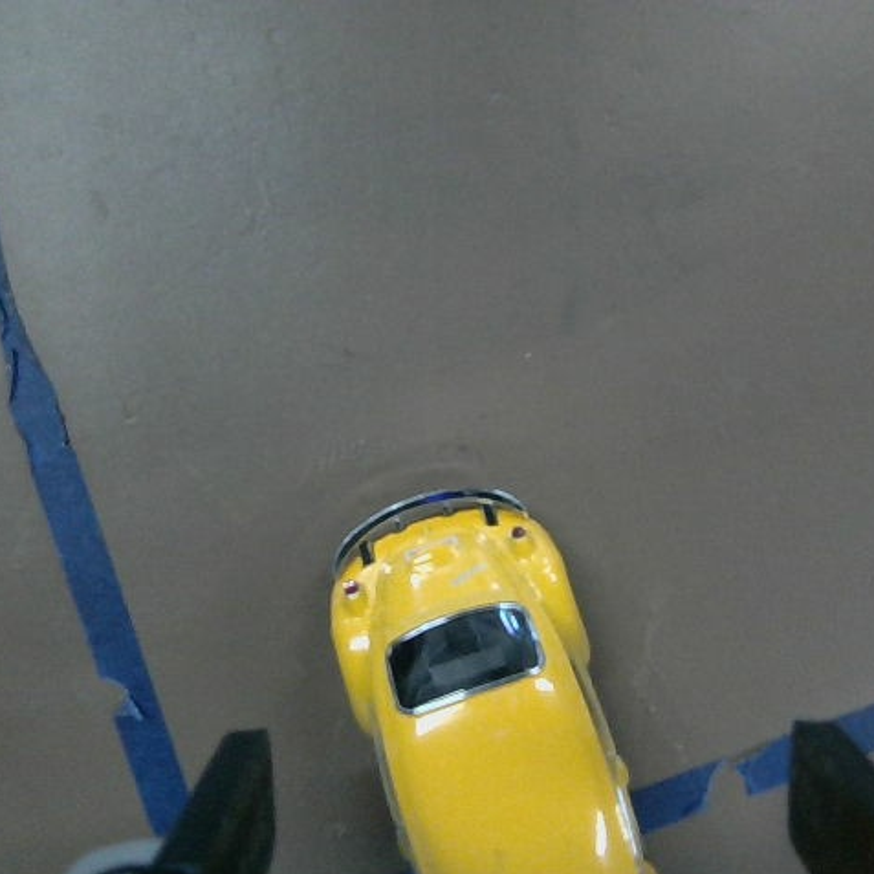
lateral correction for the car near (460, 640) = left
